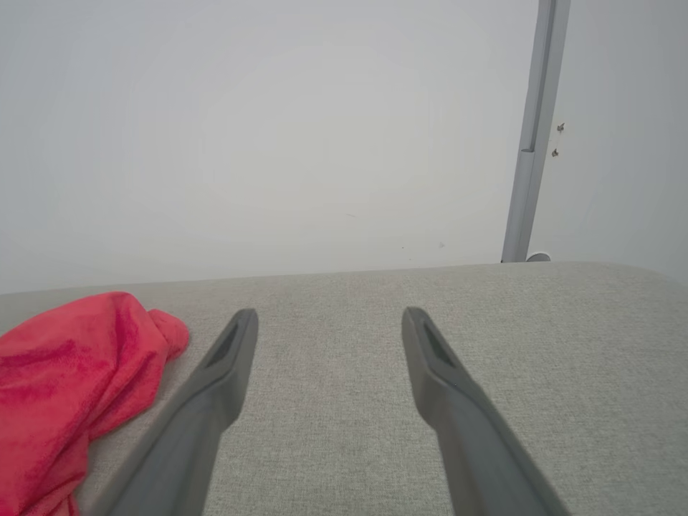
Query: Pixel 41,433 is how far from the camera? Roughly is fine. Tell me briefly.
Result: 19cm, roughly.
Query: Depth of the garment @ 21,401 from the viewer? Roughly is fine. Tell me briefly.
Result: 21cm.
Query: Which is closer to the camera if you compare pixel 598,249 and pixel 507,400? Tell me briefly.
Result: Pixel 507,400 is nearer the lens.
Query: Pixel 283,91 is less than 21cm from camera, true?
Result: No.
